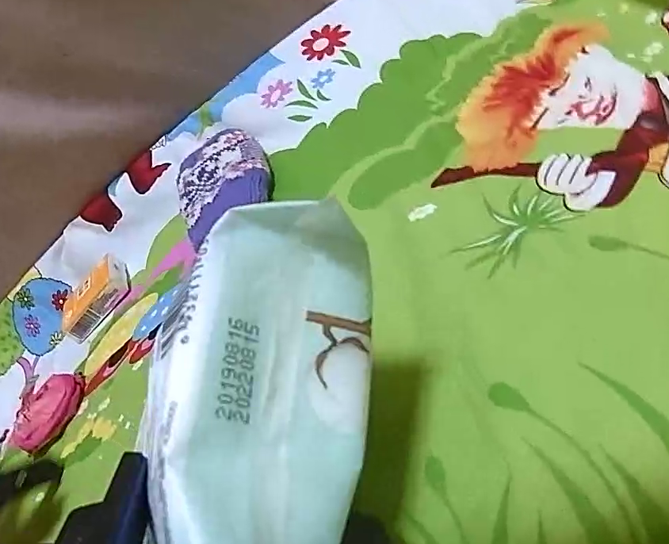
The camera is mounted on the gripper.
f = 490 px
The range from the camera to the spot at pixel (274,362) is 3.7 inches.
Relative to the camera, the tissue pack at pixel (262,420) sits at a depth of 3.5 inches.
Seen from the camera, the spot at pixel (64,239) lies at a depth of 17.5 inches.
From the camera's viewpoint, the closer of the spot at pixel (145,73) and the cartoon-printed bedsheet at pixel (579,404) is the cartoon-printed bedsheet at pixel (579,404).
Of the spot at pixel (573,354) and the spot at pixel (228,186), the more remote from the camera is the spot at pixel (228,186).
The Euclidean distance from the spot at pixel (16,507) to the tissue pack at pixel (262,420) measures 12.0 inches.
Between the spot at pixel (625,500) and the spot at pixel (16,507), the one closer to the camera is the spot at pixel (625,500).
